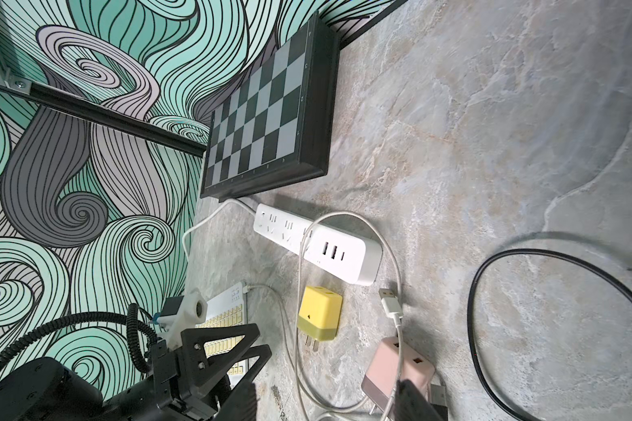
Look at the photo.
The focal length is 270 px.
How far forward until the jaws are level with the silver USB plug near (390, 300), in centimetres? about 11.1 centimetres
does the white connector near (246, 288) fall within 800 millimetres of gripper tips yes
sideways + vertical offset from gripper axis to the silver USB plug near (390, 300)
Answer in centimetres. right by 5.5 centimetres, then down by 4.9 centimetres
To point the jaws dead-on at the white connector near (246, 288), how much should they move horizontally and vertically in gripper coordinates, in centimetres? left by 12.3 centimetres, then down by 17.8 centimetres
